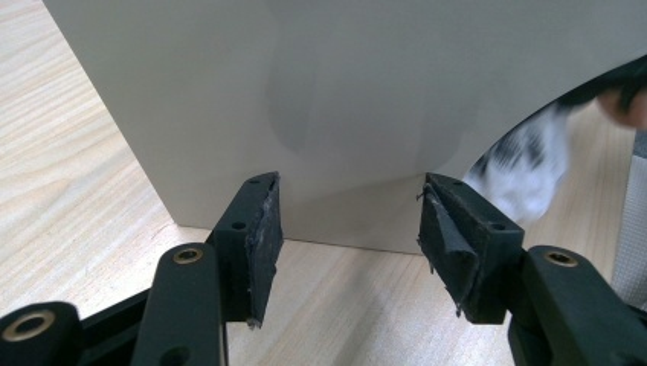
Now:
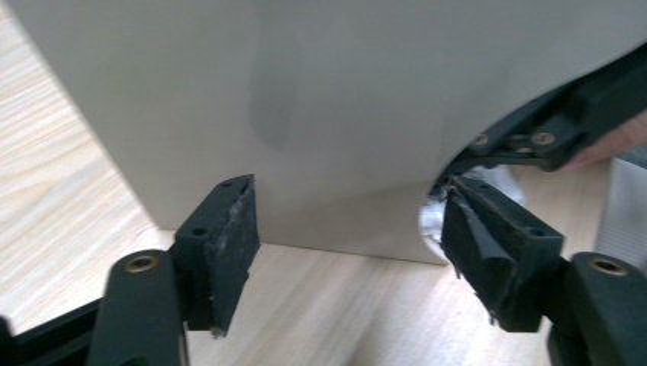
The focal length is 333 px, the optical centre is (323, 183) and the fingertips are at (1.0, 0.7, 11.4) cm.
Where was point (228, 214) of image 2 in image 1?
[261, 209]
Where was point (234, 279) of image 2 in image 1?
[266, 273]
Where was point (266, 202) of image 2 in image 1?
[287, 198]
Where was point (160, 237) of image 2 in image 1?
[181, 233]
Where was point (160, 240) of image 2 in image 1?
[181, 236]
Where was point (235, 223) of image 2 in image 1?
[269, 218]
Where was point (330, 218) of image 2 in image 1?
[342, 212]
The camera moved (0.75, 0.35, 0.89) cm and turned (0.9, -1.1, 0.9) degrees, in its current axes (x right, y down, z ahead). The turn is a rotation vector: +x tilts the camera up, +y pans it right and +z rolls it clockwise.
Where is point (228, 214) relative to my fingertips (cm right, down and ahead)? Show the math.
Same point in image 1: (261, 209)
Lens distortion: small
Without the rotation = (261, 209) rotated by (-0.9, 1.1, -0.9) degrees = (268, 215)
Disparity in x = 268 - 228 = 40 px
Pixels from centre = 268 - 323 = -55 px
Depth = (focal length * move right - pixels from centre * move ahead) / disparity = (333 * 0.75 - (-55) * 0.89) / 40 = (249.75 - (-48.95)) / 40 = 298.7 / 40 = 7.5 cm
Right of the camera = (x - centre x) * depth / focal length = (228 - 323) * 7.5 / 333 = -2.1 cm
Down from the camera = (y - centre y) * depth / focal length = (214 - 183) * 7.5 / 333 = 0.7 cm
Offset = (right, down, depth) - fingertips = (-2.1, 0.7, 7.5) - (1.0, 0.7, 11.4) = (-3.1, 0.0, -3.9) cm
Would the fingertips close on that exact spot? maybe
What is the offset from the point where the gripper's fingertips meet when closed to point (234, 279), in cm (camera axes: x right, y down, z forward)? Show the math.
Same point in image 1: (266, 273)
Lens distortion: small
Without the rotation = (266, 273) rotated by (-0.9, 1.1, -0.9) degrees = (274, 279)
Disparity in x = 274 - 234 = 40 px
Pixels from centre = 274 - 323 = -49 px
Depth = (focal length * move right - pixels from centre * move ahead) / disparity = (333 * 0.75 - (-49) * 0.89) / 40 = (249.75 - (-43.61)) / 40 = 293.36 / 40 = 7.3 cm
Right of the camera = (x - centre x) * depth / focal length = (234 - 323) * 7.3 / 333 = -2.0 cm
Down from the camera = (y - centre y) * depth / focal length = (279 - 183) * 7.3 / 333 = 2.1 cm
Offset = (right, down, depth) - fingertips = (-2.0, 2.1, 7.3) - (1.0, 0.7, 11.4) = (-3.0, 1.4, -4.1) cm
Would the fingertips close on that exact spot? maybe
